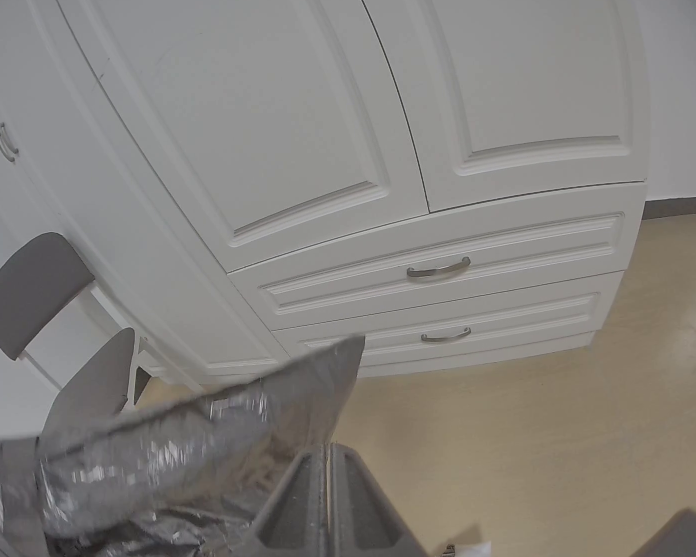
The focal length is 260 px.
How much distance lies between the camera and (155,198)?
400 millimetres

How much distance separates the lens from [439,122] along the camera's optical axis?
310mm

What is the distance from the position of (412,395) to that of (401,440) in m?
0.123

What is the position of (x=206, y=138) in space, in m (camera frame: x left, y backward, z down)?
(0.207, -0.338, -0.218)

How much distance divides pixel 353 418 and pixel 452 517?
0.340m

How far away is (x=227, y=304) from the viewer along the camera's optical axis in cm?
56.1

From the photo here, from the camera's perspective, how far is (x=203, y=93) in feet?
0.973

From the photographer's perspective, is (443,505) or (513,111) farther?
(443,505)

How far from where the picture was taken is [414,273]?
442 mm

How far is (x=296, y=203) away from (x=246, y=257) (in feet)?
0.513

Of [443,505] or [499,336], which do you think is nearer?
[443,505]

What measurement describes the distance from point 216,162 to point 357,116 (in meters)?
0.221

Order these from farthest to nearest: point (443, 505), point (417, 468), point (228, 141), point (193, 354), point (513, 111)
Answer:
point (193, 354) > point (417, 468) > point (443, 505) > point (228, 141) > point (513, 111)

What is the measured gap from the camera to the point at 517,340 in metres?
0.534

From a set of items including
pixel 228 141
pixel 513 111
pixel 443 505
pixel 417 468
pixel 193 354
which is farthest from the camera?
pixel 193 354

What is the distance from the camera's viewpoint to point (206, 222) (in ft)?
1.410

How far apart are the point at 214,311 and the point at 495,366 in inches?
28.64

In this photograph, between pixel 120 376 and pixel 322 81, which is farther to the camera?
pixel 120 376

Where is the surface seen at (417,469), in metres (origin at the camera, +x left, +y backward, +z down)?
(-0.162, -0.470, 0.410)

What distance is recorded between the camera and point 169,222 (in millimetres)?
432

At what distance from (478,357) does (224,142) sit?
0.688 m

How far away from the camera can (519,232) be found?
382 mm

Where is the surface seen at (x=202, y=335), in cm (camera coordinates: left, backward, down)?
(41.1, -65.4, 15.3)
